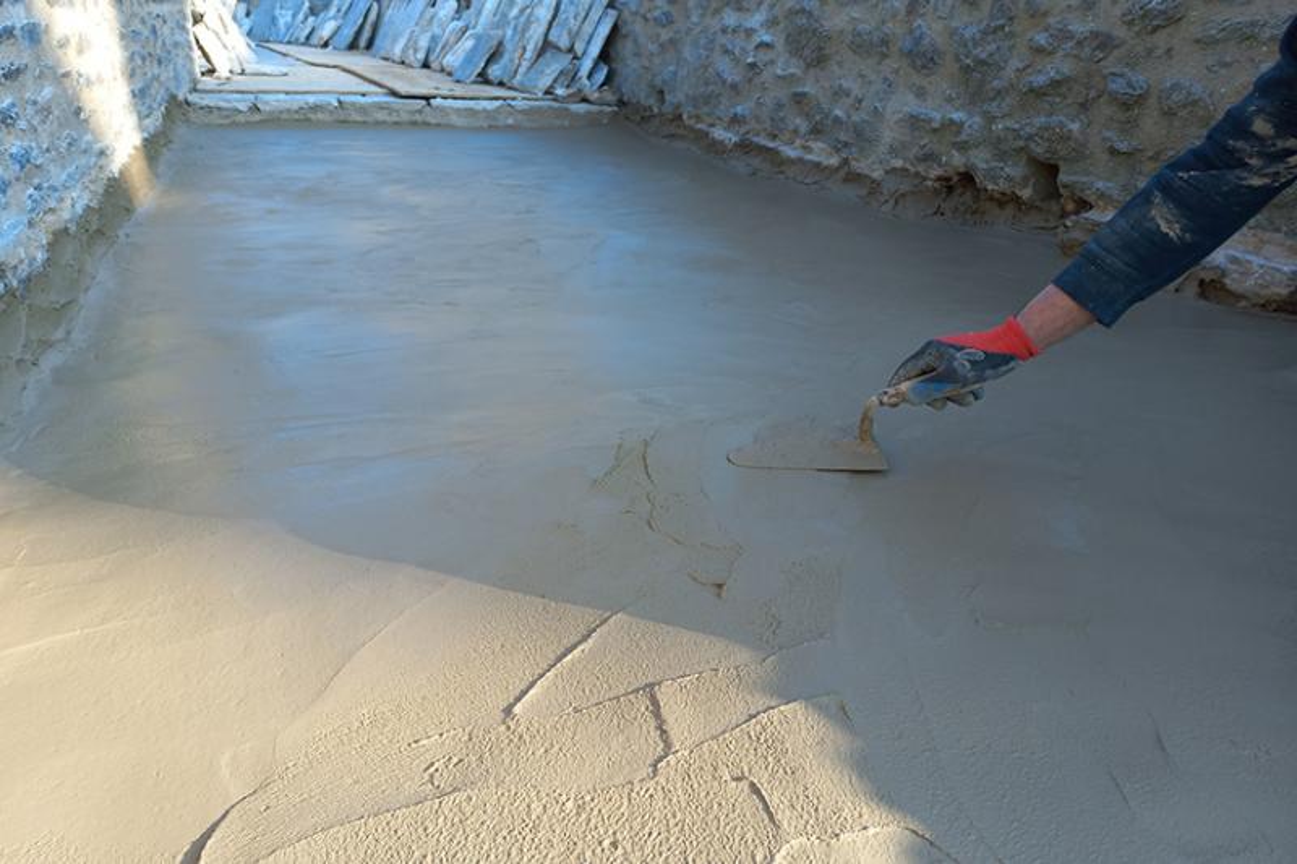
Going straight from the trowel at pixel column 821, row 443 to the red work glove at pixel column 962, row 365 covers 0.8 feet.
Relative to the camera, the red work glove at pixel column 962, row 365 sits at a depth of 4.3 feet.
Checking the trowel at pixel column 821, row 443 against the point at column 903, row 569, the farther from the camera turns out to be the trowel at pixel column 821, row 443.
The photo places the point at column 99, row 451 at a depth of 4.8 feet.
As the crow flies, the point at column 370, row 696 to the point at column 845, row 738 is 1.5 feet.
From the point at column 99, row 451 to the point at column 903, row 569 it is 3.4 feet.
